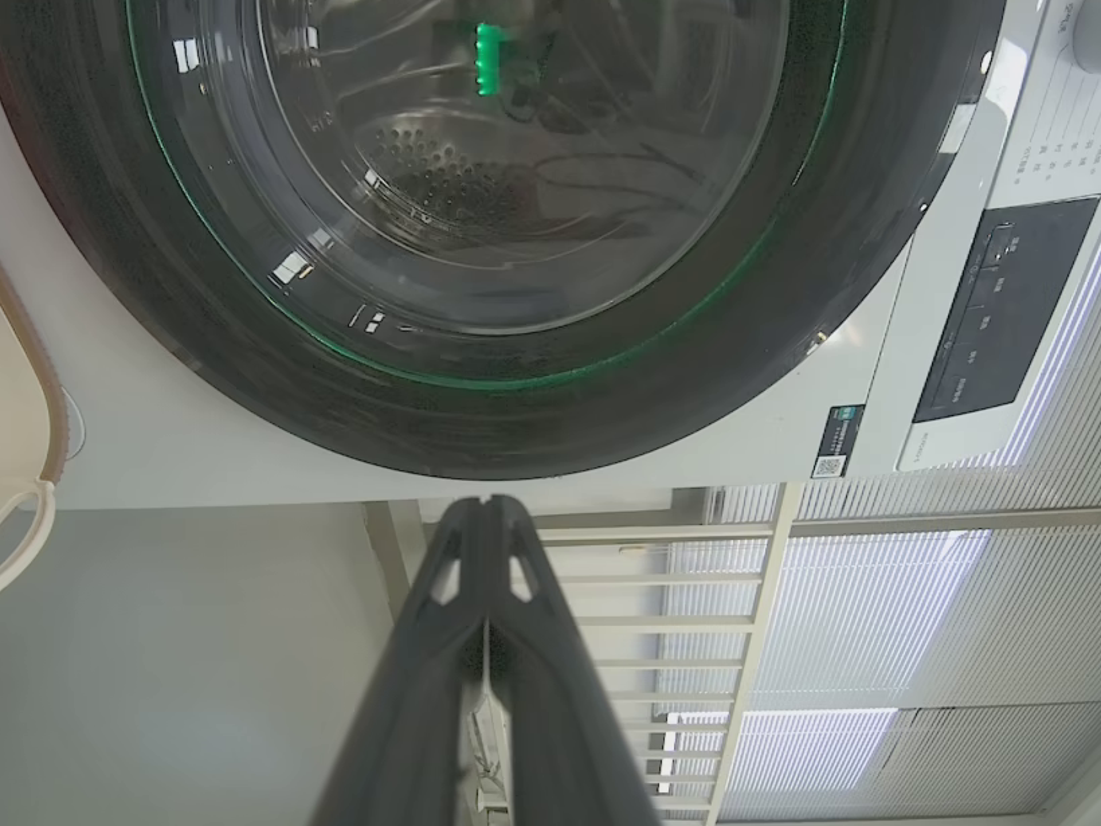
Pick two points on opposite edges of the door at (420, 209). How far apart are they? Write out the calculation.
Physical size ~ 46.9 cm
Edges: (54, 209), (924, 209)
Size in pixels = 924 - 54 = 870 px
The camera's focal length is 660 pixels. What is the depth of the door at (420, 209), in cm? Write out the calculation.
Depth = focal length * physical size / size in pixels = 660 * 46.9 / 870 = 35.6 cm
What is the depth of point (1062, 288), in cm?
41.8
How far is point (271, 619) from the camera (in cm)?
114.1
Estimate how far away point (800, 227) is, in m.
0.35
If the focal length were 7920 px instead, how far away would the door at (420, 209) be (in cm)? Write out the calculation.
Depth = focal length * physical size / size in pixels = 7920 * 46.9 / 870 = 427.0 cm
